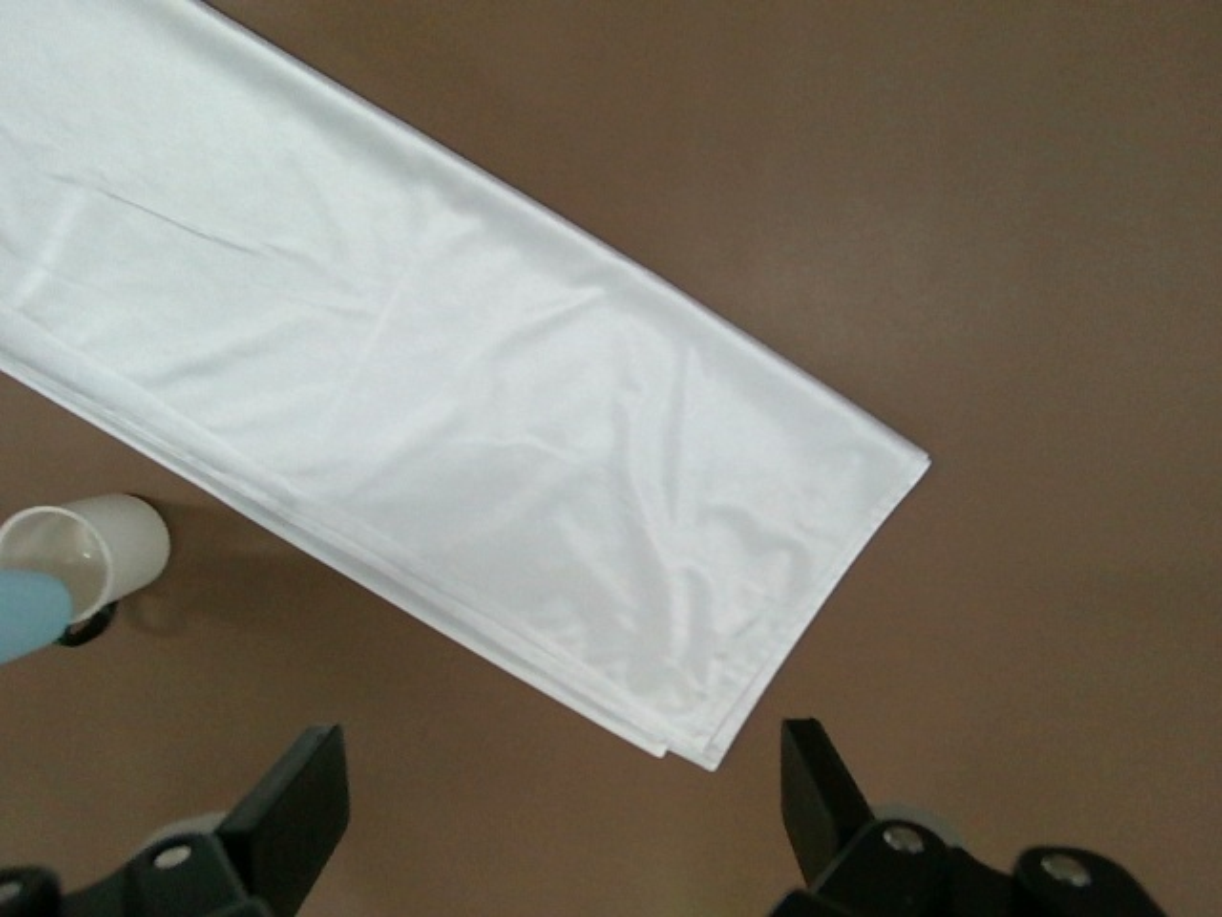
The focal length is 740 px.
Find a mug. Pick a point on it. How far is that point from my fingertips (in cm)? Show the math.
Where the fingertips would meet: pixel (566, 730), depth: about 16.4 cm
Mug: pixel (96, 545), depth: about 60.6 cm
Ahead = object depth - fingertip depth = 60.6 - 16.4 = 44.2 cm
Right of the fingertips: about -41.9 cm
Down from the fingertips: about 1.0 cm
Distance = sqrt(ahead^2 + right^2 + down^2) = sqrt(44.2^2 + (-41.9)^2 + 1.0^2) = 60.9 cm
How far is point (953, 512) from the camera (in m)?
0.630
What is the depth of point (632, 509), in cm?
63.4
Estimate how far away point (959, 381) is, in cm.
61.7
